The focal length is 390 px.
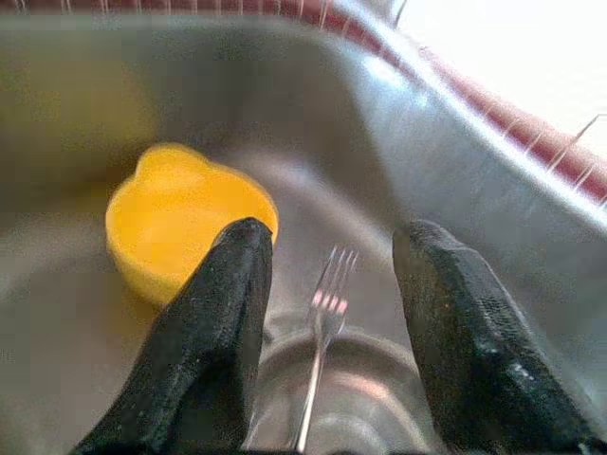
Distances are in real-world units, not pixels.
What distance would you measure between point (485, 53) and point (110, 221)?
1.056 ft

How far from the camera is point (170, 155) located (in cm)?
27.4

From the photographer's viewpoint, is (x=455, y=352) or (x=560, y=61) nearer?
(x=455, y=352)

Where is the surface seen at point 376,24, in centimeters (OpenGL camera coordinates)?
(6.0, 15.8, -30.0)

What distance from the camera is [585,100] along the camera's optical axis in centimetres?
29.2

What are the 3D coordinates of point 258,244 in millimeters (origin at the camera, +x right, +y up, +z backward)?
(-9, -5, -82)

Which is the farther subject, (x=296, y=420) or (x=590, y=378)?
(x=590, y=378)

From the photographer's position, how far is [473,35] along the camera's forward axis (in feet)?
1.05

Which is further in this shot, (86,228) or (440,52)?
(440,52)

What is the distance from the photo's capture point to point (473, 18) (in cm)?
31.7

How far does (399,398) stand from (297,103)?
0.24 meters

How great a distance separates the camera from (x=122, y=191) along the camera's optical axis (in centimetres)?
24.2

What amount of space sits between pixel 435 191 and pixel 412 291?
0.751 feet

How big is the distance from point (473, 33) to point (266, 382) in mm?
322

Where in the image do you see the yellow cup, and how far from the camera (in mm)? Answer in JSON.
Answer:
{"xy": [175, 217], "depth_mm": 269}

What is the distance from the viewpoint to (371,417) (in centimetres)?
23.3

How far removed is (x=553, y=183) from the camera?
0.797 feet

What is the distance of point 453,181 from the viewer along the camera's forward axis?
0.932 feet
